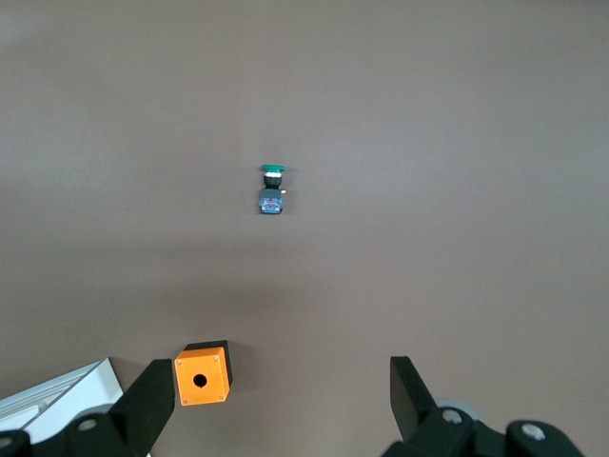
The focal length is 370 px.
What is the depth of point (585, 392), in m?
0.640
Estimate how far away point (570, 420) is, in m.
0.645
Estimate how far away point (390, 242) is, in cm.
62.0
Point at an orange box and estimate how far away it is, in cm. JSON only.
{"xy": [204, 373], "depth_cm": 57.7}
